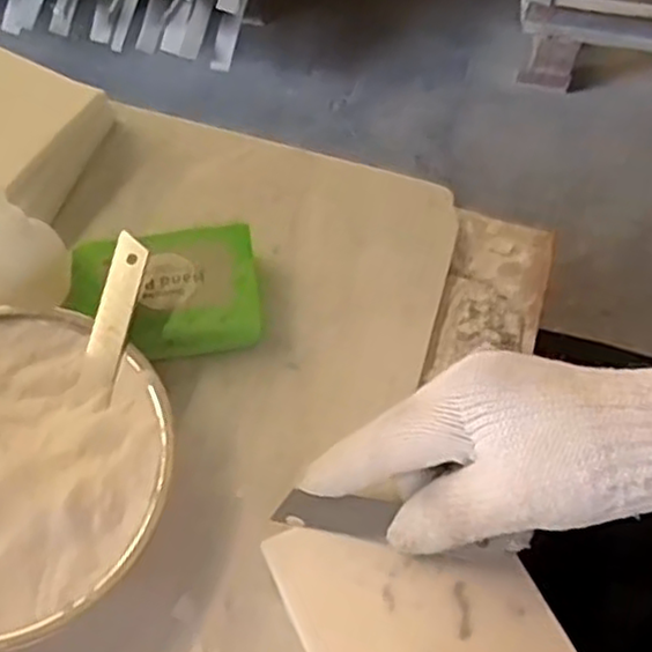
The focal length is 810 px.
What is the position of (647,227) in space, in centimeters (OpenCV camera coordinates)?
(60.8, -18.8, 156.7)

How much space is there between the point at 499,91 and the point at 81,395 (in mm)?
1542

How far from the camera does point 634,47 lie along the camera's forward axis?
1.651 metres

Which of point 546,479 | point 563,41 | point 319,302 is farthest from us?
point 563,41

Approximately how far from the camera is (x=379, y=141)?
1770 mm

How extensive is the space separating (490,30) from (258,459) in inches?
59.67

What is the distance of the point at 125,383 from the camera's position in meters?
0.368

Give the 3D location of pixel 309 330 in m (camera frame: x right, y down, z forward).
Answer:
(-0.009, 0.002, 0.430)

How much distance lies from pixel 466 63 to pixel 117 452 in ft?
5.118

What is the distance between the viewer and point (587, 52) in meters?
1.716

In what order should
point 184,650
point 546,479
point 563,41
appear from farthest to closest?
point 563,41 > point 184,650 > point 546,479

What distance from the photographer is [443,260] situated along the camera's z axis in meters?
0.463

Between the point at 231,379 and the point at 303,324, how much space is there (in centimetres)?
5.2

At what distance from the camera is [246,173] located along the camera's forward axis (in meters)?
0.477

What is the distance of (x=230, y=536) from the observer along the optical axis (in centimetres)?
37.8

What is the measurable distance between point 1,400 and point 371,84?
4.794ft

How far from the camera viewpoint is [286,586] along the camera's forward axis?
35.6 cm

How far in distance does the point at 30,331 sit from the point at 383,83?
1.447 metres

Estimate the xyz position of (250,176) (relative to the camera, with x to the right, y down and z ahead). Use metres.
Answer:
(-0.045, -0.089, 0.476)

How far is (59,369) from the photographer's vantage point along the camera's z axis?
37.6 centimetres

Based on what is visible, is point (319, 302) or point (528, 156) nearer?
point (319, 302)

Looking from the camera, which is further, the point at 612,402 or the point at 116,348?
the point at 116,348

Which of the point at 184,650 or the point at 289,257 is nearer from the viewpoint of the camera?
the point at 184,650
